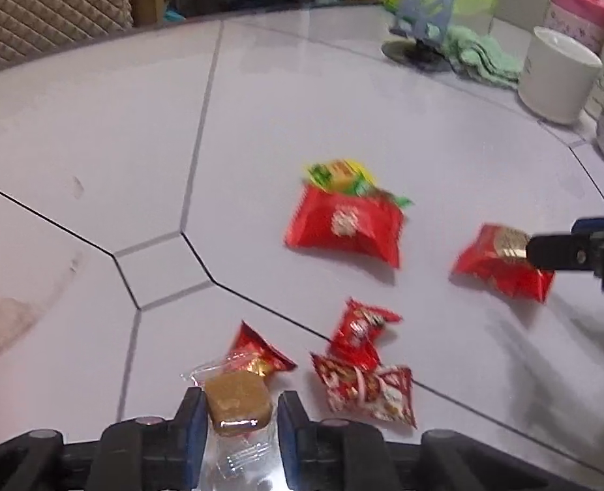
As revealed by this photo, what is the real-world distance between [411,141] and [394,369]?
23.0 centimetres

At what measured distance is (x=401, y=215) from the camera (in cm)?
30.7

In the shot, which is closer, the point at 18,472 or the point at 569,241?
the point at 18,472

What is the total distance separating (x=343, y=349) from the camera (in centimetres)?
23.6

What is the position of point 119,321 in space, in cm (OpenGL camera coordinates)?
(-9.7, -4.0, -24.4)

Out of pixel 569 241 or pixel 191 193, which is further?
pixel 191 193

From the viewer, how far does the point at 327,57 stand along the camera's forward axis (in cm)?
50.7

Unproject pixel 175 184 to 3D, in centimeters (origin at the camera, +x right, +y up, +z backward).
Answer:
(-8.6, 4.3, -32.7)

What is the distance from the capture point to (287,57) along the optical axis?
498mm

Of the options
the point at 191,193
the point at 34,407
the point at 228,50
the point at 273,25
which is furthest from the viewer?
the point at 273,25

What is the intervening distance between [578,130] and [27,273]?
557 millimetres

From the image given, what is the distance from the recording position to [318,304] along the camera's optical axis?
269mm

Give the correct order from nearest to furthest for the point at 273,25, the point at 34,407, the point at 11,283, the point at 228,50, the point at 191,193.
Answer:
1. the point at 34,407
2. the point at 11,283
3. the point at 191,193
4. the point at 228,50
5. the point at 273,25

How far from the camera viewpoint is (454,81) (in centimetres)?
51.3

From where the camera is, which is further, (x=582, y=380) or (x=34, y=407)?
(x=582, y=380)

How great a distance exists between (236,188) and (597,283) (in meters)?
0.28

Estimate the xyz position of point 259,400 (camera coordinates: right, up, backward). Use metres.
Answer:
(-0.013, -0.049, -0.147)

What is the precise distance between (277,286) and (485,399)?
13.3 cm

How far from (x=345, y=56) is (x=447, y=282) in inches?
12.86

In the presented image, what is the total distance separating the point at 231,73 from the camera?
1.499 feet

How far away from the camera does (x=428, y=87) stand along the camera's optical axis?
491 mm

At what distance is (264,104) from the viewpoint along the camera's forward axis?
0.42 meters

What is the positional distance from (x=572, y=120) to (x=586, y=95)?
35mm
